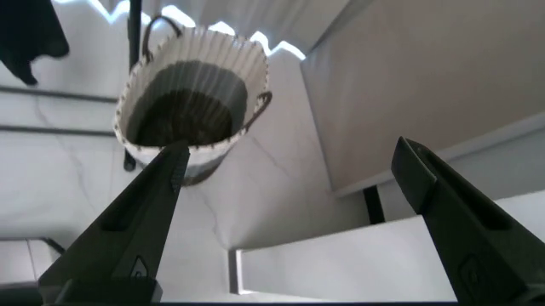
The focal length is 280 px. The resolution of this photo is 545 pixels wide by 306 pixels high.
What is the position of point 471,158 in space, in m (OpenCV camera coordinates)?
(0.681, 0.017, 0.934)

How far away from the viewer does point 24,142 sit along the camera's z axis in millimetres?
870

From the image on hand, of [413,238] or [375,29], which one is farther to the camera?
[375,29]

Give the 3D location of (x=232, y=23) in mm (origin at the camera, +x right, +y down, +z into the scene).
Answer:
(-204, -662, 1390)

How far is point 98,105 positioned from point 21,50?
43.5 cm

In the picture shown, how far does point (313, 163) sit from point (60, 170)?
1.031 meters

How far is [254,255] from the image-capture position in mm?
861

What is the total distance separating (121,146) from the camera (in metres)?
1.003

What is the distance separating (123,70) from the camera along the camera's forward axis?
3.622 ft

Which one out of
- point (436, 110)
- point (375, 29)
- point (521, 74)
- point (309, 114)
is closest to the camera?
point (521, 74)

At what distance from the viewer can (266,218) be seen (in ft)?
3.813

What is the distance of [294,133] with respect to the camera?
139.9cm

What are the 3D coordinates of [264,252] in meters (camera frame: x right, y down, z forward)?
(-0.023, 0.287, 0.801)

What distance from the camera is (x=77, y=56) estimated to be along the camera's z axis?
1.034 m

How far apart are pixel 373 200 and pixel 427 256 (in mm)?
1059

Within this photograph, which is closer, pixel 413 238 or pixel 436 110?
pixel 413 238

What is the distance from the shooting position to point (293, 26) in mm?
1455

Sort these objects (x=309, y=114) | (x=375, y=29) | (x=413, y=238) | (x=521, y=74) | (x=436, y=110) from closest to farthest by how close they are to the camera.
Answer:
(x=413, y=238), (x=521, y=74), (x=436, y=110), (x=375, y=29), (x=309, y=114)

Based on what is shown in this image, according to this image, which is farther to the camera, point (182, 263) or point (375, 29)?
point (375, 29)

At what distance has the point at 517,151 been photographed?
830 millimetres

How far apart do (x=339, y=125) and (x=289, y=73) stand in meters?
0.421

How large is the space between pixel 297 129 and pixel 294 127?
0.022 meters

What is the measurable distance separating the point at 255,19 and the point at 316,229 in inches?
42.29
